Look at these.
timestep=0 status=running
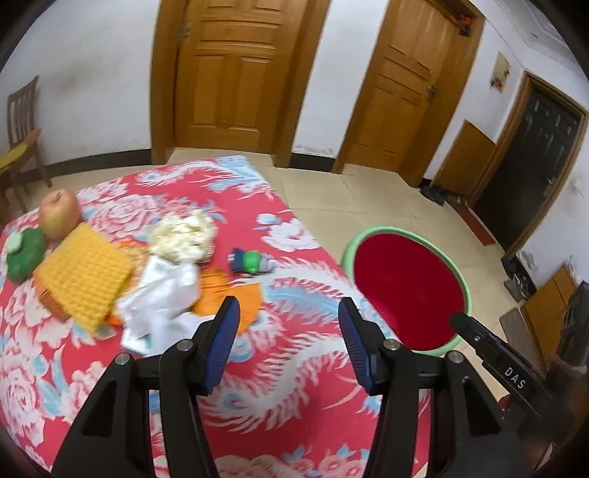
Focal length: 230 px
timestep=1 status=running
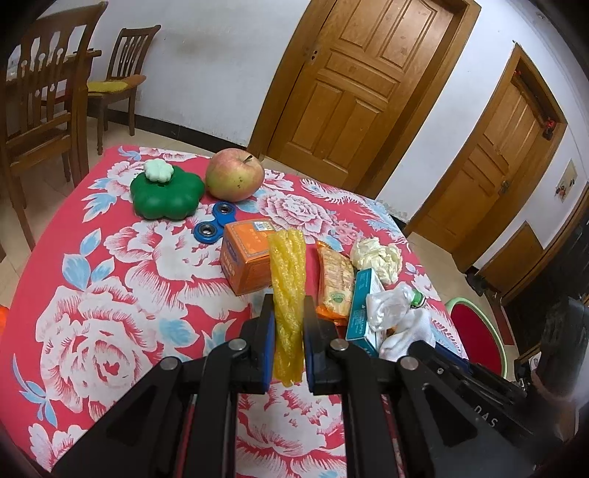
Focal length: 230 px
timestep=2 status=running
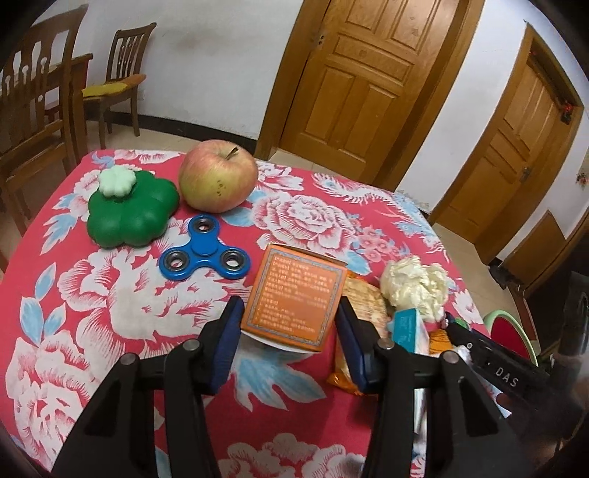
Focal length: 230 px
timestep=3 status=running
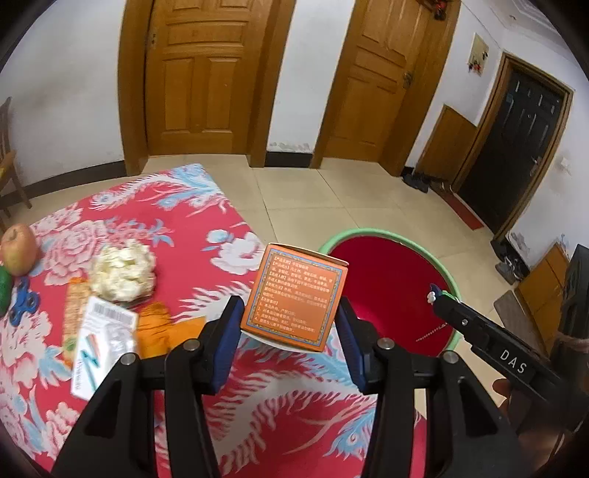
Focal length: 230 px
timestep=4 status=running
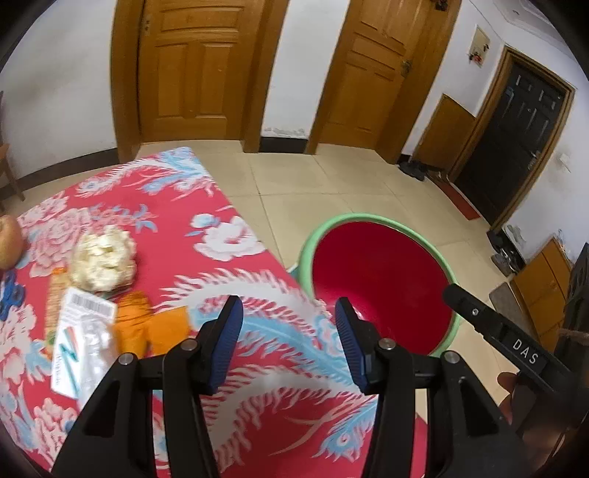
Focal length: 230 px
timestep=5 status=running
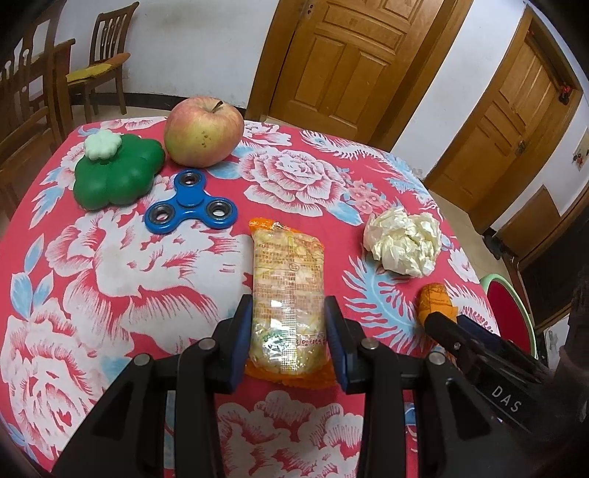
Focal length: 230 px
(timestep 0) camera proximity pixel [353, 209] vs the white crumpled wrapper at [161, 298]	white crumpled wrapper at [161, 298]
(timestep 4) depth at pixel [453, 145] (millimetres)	1842
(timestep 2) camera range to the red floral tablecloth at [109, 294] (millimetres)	123
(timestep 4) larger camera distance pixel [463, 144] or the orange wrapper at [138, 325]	pixel [463, 144]
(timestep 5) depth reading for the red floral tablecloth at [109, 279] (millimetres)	113
